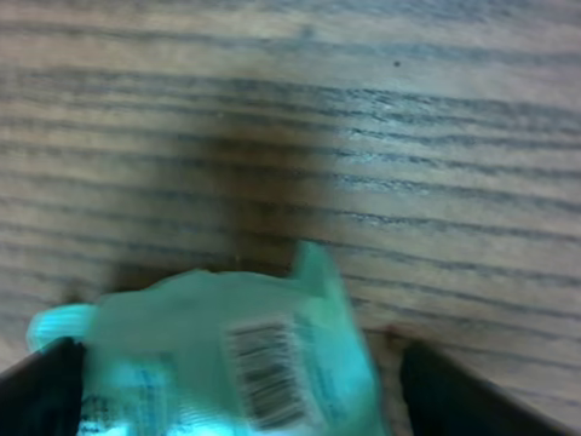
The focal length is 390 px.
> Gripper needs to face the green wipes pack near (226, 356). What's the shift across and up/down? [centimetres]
0.5 cm left / 0.9 cm up
